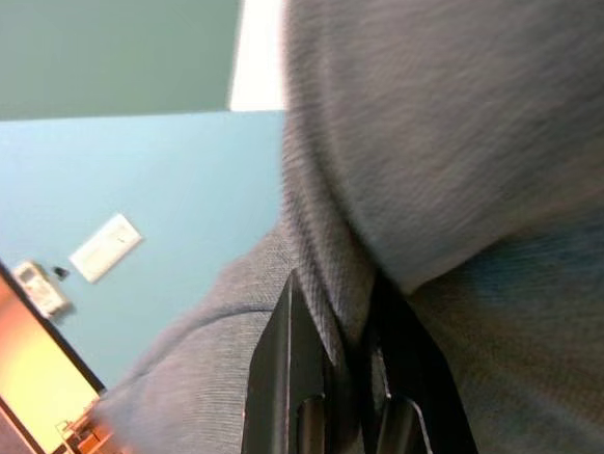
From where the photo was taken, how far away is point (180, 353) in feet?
0.442

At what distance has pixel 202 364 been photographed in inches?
4.87

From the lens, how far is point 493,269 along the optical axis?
0.252 ft

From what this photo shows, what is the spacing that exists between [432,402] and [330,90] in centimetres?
5.2

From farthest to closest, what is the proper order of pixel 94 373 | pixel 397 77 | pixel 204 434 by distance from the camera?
pixel 94 373 > pixel 204 434 > pixel 397 77

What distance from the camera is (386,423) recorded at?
0.070 meters

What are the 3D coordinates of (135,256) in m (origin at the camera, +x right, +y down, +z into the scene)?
(-0.344, 0.060, 0.873)

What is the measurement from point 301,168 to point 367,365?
3.7cm

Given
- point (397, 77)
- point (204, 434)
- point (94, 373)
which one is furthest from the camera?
point (94, 373)

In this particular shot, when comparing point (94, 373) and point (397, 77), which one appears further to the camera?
point (94, 373)

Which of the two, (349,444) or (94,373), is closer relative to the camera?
(349,444)

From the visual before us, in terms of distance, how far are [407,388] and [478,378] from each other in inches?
1.12

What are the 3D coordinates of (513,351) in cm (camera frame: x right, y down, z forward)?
(4.1, 2.4, 8.3)

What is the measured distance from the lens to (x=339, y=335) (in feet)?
0.250

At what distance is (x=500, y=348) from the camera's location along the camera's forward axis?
0.276 feet

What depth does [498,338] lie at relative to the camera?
83 millimetres

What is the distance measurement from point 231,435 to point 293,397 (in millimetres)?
51

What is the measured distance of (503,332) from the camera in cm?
8.2

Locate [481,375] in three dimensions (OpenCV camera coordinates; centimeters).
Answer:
(3.7, 3.1, 8.9)

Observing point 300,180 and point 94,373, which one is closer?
point 300,180

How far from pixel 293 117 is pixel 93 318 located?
3.024 feet

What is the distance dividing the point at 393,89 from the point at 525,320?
0.050 metres

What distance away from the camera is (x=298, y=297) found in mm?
78
